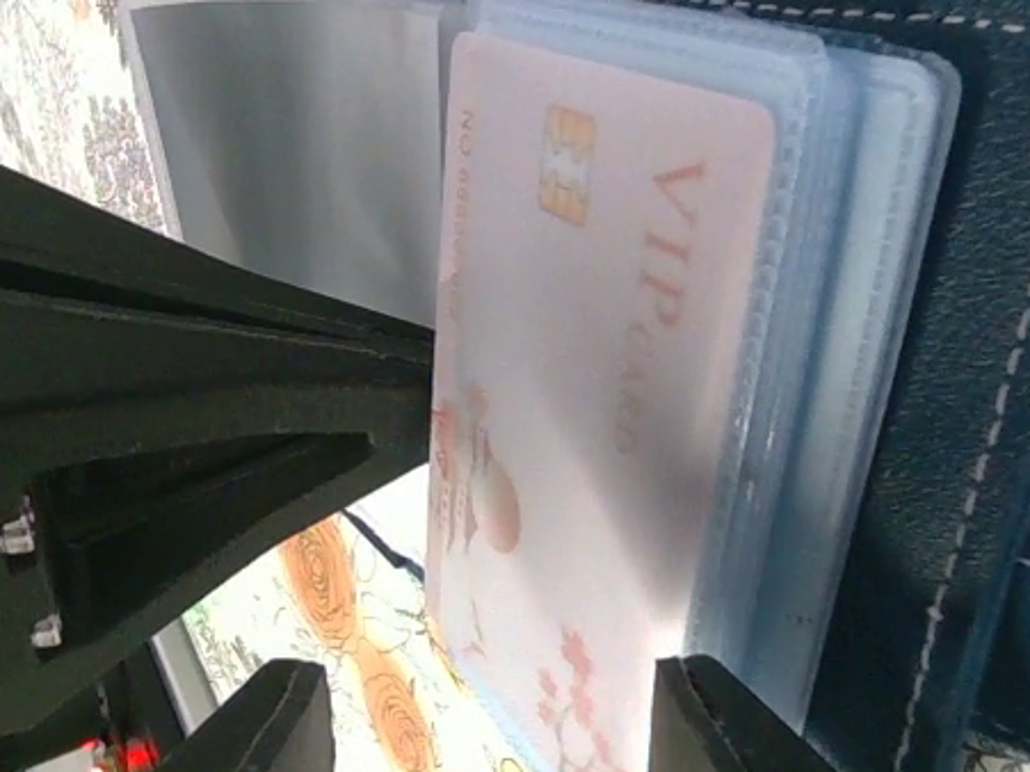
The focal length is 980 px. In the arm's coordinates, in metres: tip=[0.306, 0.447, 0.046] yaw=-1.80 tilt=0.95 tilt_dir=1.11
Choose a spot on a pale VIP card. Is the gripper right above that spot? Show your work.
Pale VIP card: at (610, 165)
Where the gripper would land: (639, 647)
Error right in the picture ≈ -0.006 m
Error up in the picture ≈ 0.051 m
Picture right, in the arm's axes = (cos(yaw), sin(yaw)) = (cos(-1.80), sin(-1.80)) = (-0.227, -0.974)
Picture up, in the arm's axes = (-sin(yaw), cos(yaw)) = (0.974, -0.227)
Move = error right × picture right + error up × picture up = -0.006 × (-0.227, -0.974) + 0.051 × (0.974, -0.227) = (0.051, -0.006) m
New position = tip + move = (0.306, 0.447) + (0.051, -0.006) = (0.357, 0.441) m
Distance to move = √(0.051² + (-0.006)²) = 0.051 m
Lined up (within 0.02 m)? 0.051 ≥ 0.02, so no
